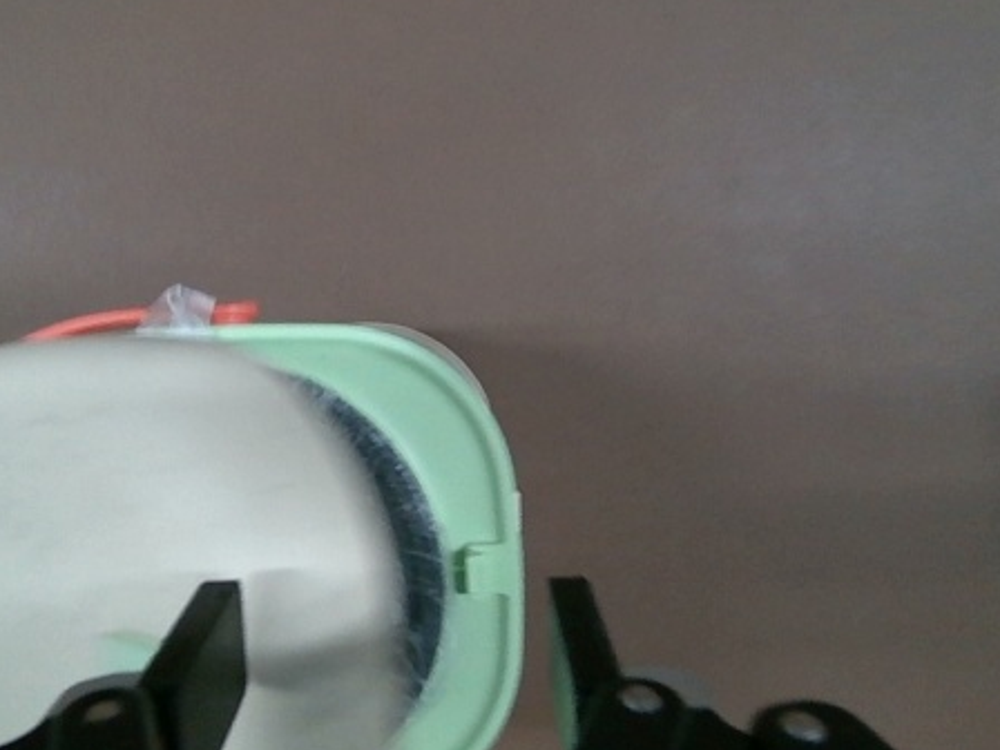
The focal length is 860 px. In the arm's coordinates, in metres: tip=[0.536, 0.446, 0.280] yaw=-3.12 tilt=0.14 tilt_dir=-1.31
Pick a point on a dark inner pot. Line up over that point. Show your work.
Dark inner pot: pixel (409, 547)
Where the gripper would land: (437, 485)
Offset right in the picture ≈ -0.008 m
Offset up in the picture ≈ -0.018 m
Picture right, in the arm's axes = (cos(yaw), sin(yaw)) = (cos(-3.12), sin(-3.12)) = (-1.000, -0.022)
Picture up, in the arm's axes = (-sin(yaw), cos(yaw)) = (0.022, -1.000)
Move = offset right · picture right + offset up · picture up = -0.008 · (-1.000, -0.022) + (-0.018) · (0.022, -1.000) = (0.008, 0.018) m
Goal = tip + move = (0.536, 0.446) + (0.008, 0.018) = (0.544, 0.464) m
Distance to move = √(0.008² + 0.018²) = 0.01970 m
Already lined up (within 0.02 m)? 0.01970 < 0.02, so yes
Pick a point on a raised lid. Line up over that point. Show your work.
Raised lid: pixel (101, 498)
Where the gripper would land: (437, 485)
Offset right in the picture ≈ -0.065 m
Offset up in the picture ≈ 0.013 m
Picture right, in the arm's axes = (cos(yaw), sin(yaw)) = (cos(-3.12), sin(-3.12)) = (-1.000, -0.022)
Picture up, in the arm's axes = (-sin(yaw), cos(yaw)) = (0.022, -1.000)
Move = offset right · picture right + offset up · picture up = -0.065 · (-1.000, -0.022) + 0.013 · (0.022, -1.000) = (0.065, -0.012) m
Goal = tip + move = (0.536, 0.446) + (0.065, -0.012) = (0.601, 0.434) m
Distance to move = √(0.065² + (-0.012)²) = 0.066 m
Already lined up (within 0.02 m)? 0.066 ≥ 0.02, so no
